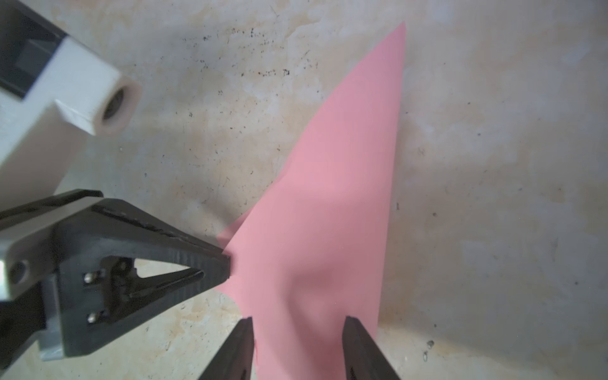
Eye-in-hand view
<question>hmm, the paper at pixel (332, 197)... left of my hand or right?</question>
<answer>right</answer>
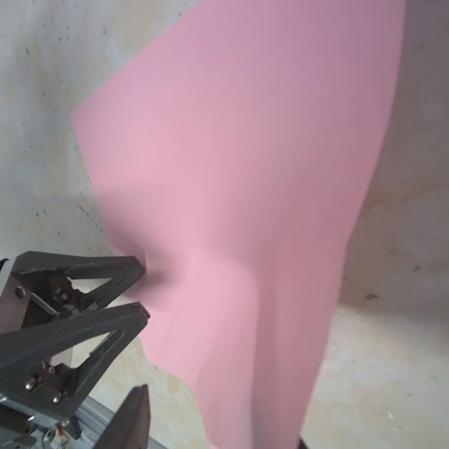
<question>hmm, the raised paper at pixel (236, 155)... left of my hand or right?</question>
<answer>right</answer>
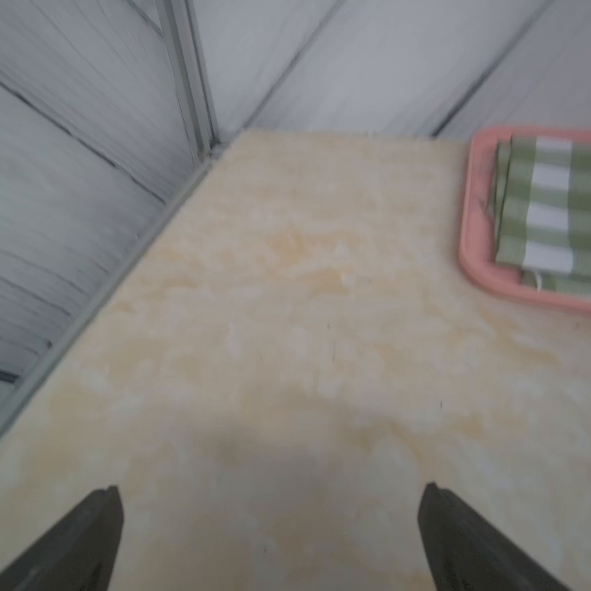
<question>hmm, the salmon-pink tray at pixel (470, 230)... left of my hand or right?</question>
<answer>right</answer>
